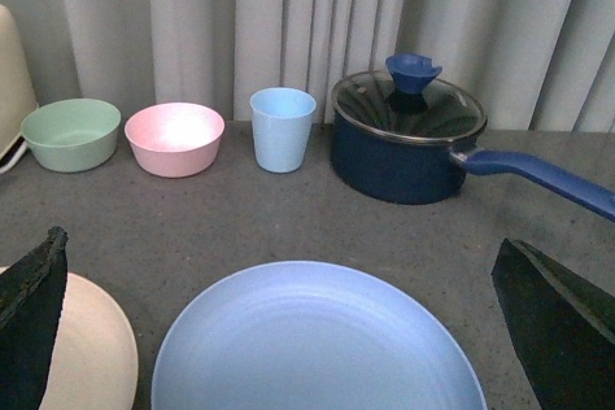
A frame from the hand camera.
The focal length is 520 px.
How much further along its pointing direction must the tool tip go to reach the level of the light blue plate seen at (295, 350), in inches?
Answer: 7.4
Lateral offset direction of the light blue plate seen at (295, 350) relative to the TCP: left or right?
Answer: right
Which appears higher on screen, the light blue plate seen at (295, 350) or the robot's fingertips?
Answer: the robot's fingertips
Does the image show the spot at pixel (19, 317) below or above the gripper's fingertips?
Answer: below
